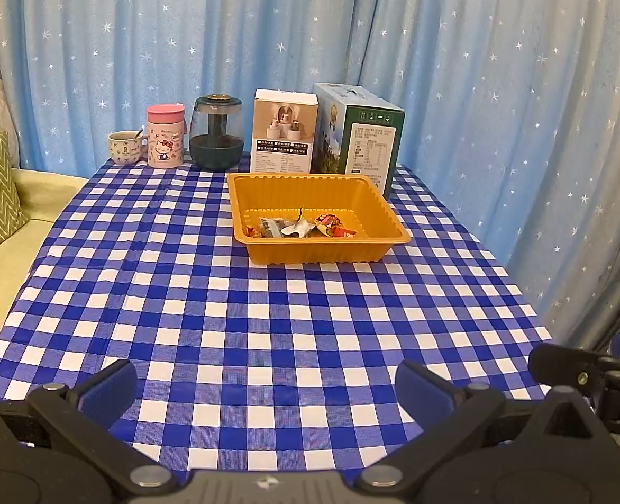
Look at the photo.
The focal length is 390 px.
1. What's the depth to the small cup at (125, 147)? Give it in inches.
Roughly 32.4in.
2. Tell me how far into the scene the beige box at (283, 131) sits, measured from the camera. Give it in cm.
Roughly 81.1cm.
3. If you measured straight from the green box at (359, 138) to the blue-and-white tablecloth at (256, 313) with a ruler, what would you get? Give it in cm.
Roughly 42.7cm.
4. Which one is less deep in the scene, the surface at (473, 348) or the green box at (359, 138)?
The surface at (473, 348).
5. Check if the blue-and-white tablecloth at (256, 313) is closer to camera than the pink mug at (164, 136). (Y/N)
Y.
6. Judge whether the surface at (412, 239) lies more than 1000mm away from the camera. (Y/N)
N.
